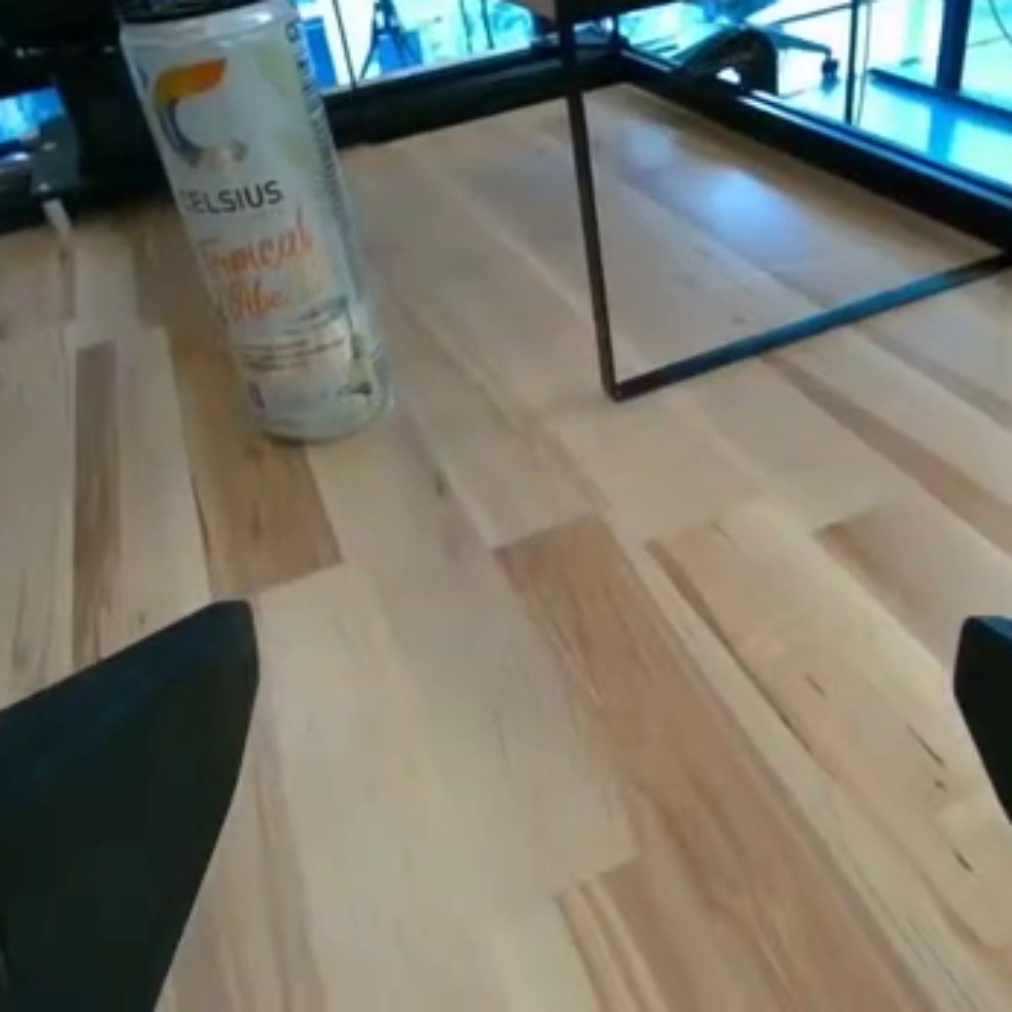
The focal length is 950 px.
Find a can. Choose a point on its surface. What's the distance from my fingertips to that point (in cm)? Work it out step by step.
Where the fingertips would meet: at (629, 649), depth ≈ 10.9 cm
Can: at (214, 48), depth ≈ 28.1 cm
Forward = object depth − fingertip depth = 28.1 − 10.9 = 17.2 cm
Right of the fingertips ≈ -10.7 cm
Down from the fingertips ≈ -15.0 cm
Straight-line distance = √(forward² + right² + down²) = √(17.2² + (-10.7)² + (-15.0)²) = 25.2 cm
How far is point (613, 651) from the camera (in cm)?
26.5
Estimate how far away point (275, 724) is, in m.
0.260
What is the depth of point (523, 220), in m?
0.530
